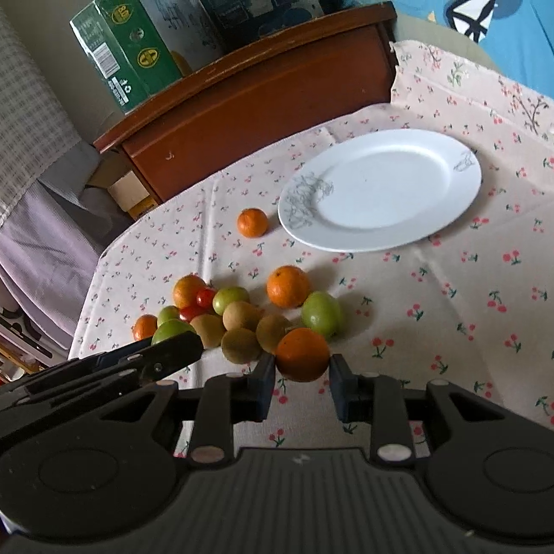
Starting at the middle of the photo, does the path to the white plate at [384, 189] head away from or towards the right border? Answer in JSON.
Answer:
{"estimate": "towards"}
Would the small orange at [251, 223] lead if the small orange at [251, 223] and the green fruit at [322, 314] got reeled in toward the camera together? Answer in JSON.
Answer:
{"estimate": "no"}
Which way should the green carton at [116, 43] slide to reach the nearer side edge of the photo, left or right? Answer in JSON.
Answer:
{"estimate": "left"}
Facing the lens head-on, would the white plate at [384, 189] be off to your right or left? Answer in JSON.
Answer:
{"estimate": "left"}
